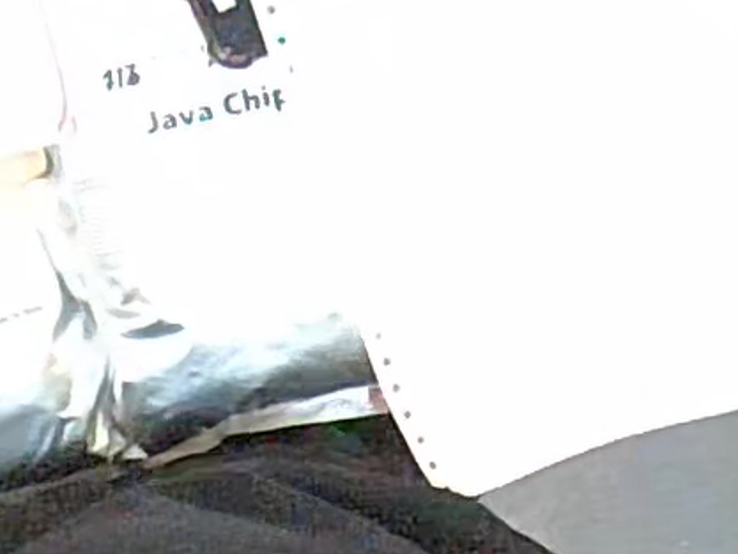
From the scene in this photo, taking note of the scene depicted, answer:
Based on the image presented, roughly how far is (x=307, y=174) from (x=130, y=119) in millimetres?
80

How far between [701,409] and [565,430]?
0.199 feet

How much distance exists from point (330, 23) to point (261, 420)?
0.189 meters

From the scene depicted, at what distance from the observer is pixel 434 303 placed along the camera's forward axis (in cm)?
47.9

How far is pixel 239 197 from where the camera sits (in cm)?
45.7

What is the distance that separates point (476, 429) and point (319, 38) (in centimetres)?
18.7

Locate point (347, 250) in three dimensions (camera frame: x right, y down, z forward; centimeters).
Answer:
(-1.0, -1.2, 47.2)

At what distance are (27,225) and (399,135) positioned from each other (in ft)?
0.563

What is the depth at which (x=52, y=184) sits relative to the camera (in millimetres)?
467

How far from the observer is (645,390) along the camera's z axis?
0.482 m

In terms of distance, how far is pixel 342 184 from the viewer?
46.3cm

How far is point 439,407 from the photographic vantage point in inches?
18.96

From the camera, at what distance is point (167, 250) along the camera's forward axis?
0.459 metres

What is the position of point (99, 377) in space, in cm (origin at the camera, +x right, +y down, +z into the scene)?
(-12.8, 4.8, 49.4)

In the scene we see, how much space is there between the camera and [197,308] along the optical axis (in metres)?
0.465

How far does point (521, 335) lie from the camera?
482 mm

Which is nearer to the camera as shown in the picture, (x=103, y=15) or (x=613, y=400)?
(x=103, y=15)

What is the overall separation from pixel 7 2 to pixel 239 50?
0.332 ft

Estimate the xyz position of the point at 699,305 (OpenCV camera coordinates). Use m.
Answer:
(0.145, 0.012, 0.477)
